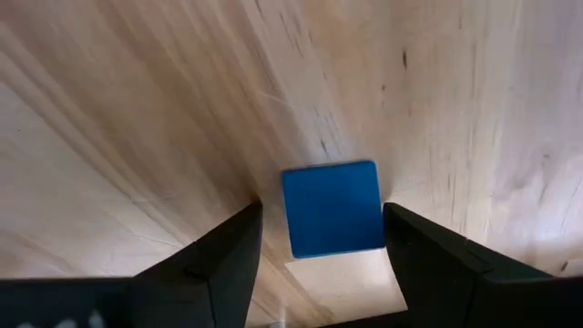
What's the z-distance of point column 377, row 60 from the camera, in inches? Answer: 3.1 in.
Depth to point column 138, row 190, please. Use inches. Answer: 4.0 in.
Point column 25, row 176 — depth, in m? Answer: 0.094 m.
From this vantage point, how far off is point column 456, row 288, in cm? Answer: 6.4 cm.
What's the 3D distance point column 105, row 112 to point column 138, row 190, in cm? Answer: 3.2 cm.
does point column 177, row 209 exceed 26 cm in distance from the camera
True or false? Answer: False.
